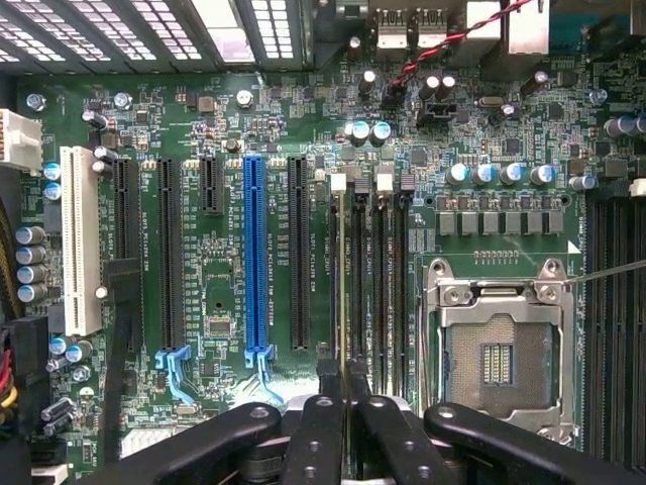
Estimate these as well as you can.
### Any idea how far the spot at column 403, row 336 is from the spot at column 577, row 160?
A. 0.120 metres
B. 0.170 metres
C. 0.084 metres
A

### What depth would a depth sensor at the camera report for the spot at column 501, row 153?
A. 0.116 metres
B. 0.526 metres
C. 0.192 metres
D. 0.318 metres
C

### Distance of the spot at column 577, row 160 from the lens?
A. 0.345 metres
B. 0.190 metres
B

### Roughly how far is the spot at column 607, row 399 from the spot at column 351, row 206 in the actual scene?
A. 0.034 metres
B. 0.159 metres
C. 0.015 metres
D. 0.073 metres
B

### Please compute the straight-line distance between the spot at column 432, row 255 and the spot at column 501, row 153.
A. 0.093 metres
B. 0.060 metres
B

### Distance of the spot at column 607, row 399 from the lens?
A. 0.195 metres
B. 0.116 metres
A

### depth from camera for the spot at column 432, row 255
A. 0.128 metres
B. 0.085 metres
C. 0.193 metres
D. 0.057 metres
C

